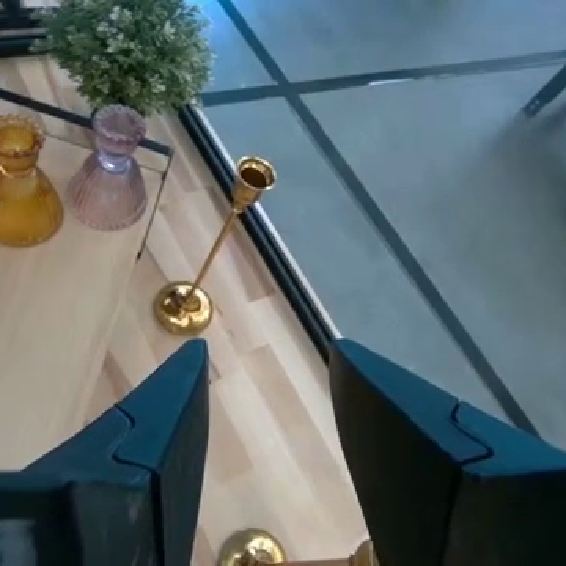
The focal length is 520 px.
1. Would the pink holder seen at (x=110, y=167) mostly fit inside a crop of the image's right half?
No
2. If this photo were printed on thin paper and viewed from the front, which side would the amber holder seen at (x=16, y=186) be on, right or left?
Left
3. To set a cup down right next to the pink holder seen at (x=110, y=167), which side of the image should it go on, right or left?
Left
